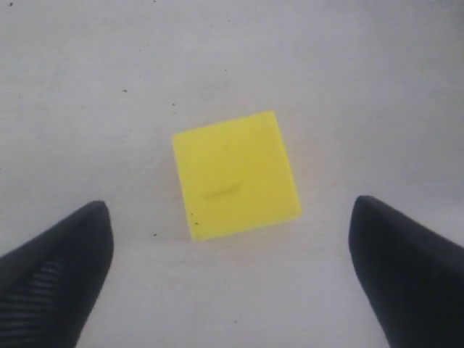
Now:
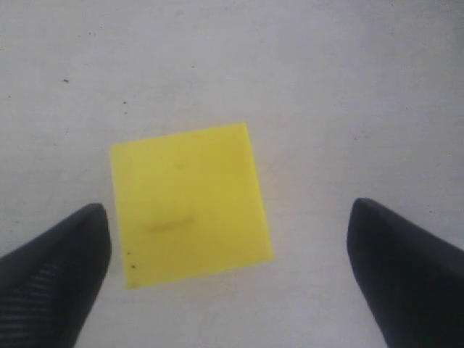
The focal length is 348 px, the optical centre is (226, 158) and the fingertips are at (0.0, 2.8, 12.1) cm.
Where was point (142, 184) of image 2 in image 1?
[199, 163]
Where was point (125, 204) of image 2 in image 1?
[187, 179]
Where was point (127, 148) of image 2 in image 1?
[185, 137]
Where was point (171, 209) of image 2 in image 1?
[221, 181]
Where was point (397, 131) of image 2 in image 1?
[405, 112]
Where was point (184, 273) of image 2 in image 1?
[235, 227]
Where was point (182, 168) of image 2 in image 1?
[228, 150]
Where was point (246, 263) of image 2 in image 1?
[281, 219]
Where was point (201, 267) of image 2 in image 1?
[247, 222]
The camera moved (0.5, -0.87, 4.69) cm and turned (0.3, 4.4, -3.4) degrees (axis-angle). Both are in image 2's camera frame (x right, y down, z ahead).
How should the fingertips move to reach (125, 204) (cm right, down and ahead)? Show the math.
In image 1: (187, 179)
Lens distortion: small
Without the rotation = (187, 179) rotated by (-0.3, -4.4, 3.4) degrees = (158, 178)
Shift in x = 158 - 125 = 33 px
Pixels from centre = 158 - 226 = -68 px
Depth = (focal length * move right - pixels from centre * move ahead) / shift = (348 * 0.5 - (-68) * 4.69) / 33 = (174 - (-318.92)) / 33 = 492.92 / 33 = 14.9 cm
Right of the camera = (x - centre x) * depth / focal length = (125 - 226) * 14.9 / 348 = -4.3 cm
Down from the camera = (y - centre y) * depth / focal length = (204 - 158) * 14.9 / 348 = 2.0 cm
Offset = (right, down, depth) - fingertips = (-4.3, 2.0, 14.9) - (0.0, 2.8, 12.1) = (-4.3, -0.8, 2.8) cm
Would closing now pinch that exact spot? no
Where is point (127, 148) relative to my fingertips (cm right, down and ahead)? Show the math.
In image 1: (185, 137)
Lens distortion: small
Without the rotation = (185, 137) rotated by (-0.3, -4.4, 3.4) degrees = (159, 135)
Shift in x = 159 - 127 = 32 px
Pixels from centre = 159 - 226 = -67 px
Depth = (focal length * move right - pixels from centre * move ahead) / shift = (348 * 0.5 - (-67) * 4.69) / 32 = (174 - (-314.23)) / 32 = 488.23 / 32 = 15.3 cm
Right of the camera = (x - centre x) * depth / focal length = (127 - 226) * 15.3 / 348 = -4.4 cm
Down from the camera = (y - centre y) * depth / focal length = (148 - 158) * 15.3 / 348 = -0.4 cm
Offset = (right, down, depth) - fingertips = (-4.4, -0.4, 15.3) - (0.0, 2.8, 12.1) = (-4.4, -3.2, 3.2) cm
Would closing now pinch that exact spot? no
